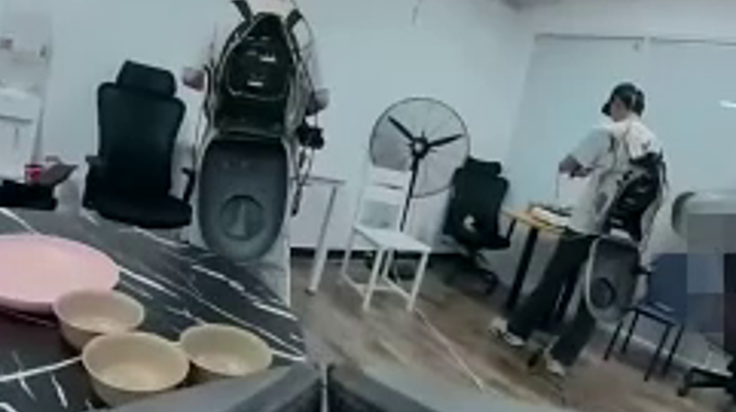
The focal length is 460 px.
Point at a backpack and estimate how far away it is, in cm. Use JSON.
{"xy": [258, 80], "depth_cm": 163.6}
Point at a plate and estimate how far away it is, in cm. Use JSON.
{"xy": [19, 273], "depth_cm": 63.9}
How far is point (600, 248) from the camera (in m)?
2.263
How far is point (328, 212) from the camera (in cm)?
270.8
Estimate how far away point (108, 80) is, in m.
2.401
